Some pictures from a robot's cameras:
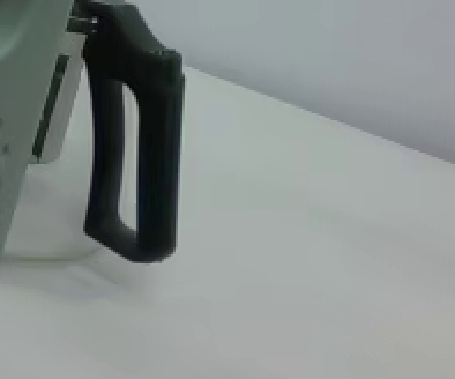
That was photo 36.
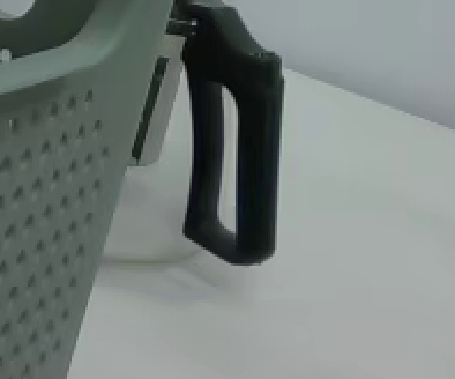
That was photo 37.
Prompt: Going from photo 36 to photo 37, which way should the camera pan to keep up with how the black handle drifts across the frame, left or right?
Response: Right.

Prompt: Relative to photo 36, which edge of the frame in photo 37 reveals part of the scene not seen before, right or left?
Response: Left.

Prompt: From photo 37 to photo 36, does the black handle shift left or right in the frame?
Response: Left.

